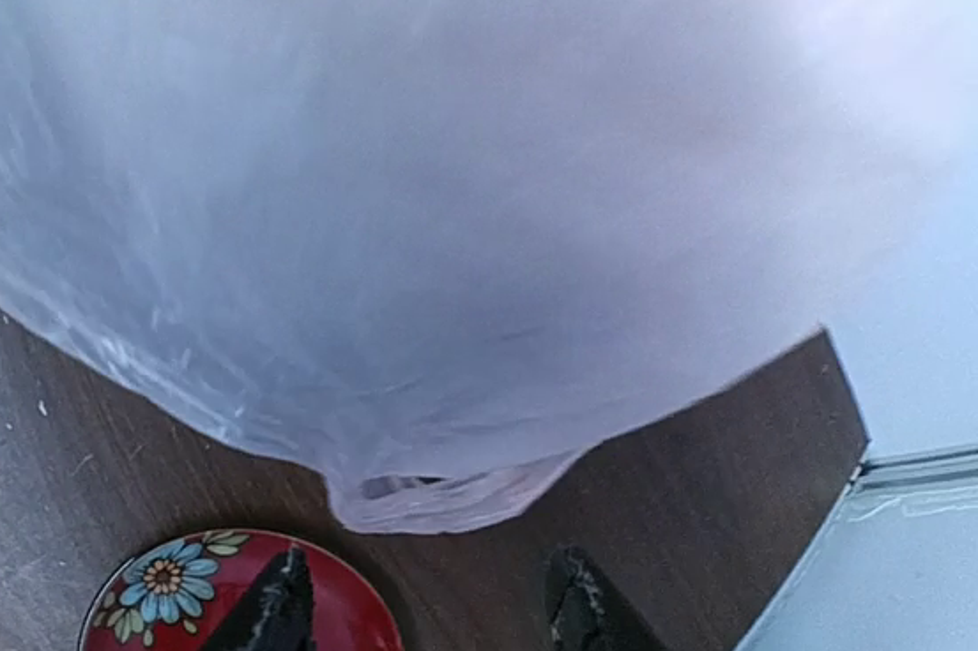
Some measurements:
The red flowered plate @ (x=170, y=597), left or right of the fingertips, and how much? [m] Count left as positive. 0.118
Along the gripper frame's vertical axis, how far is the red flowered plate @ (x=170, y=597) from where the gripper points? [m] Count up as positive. -0.149
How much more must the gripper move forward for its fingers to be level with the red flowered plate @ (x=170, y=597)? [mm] 85
